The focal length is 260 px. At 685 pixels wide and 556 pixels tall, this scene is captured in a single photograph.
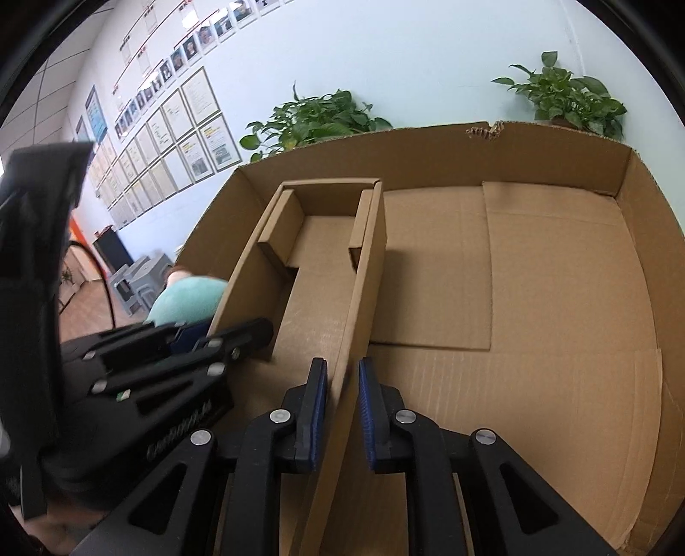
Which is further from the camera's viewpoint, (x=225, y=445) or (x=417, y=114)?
(x=417, y=114)

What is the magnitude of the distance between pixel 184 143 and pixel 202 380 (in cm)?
194.0

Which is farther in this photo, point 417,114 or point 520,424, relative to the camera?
point 417,114

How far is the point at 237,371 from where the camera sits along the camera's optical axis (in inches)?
6.24

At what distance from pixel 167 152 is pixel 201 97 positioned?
1.990 ft

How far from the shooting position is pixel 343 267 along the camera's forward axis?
180 millimetres

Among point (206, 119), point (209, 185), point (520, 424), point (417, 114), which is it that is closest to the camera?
point (520, 424)

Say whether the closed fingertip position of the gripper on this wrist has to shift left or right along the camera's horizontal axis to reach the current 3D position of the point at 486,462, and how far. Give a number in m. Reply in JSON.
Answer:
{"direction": "right", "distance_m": 0.039}

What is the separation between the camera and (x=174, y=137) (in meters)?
1.31

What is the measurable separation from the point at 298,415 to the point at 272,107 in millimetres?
1408

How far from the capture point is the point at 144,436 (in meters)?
0.06

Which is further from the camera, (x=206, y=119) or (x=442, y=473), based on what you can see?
(x=206, y=119)

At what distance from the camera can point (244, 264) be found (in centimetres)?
16.3

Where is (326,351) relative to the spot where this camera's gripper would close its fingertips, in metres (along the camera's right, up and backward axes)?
(-0.010, 0.004, -0.027)

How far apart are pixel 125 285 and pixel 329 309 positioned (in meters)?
3.19

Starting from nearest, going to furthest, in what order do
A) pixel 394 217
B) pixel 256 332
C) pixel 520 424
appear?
pixel 520 424 < pixel 256 332 < pixel 394 217

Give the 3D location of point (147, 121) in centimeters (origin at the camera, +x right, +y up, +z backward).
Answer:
(-149.3, 135.8, -125.3)

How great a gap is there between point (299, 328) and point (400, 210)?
5.60 inches

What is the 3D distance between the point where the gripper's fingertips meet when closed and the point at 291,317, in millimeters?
62

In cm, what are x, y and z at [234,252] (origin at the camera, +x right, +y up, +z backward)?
(-12.2, 5.1, -28.0)

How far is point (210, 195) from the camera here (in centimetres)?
158.7

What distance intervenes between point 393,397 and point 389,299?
0.323 ft

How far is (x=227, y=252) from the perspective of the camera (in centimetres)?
27.1

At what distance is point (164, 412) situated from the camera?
74 millimetres

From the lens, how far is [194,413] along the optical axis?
86mm

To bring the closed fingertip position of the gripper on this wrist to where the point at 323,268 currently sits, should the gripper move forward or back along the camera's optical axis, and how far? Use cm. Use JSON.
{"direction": "forward", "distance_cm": 5.6}

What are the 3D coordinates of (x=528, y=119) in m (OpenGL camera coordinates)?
(0.714, 0.679, -0.633)
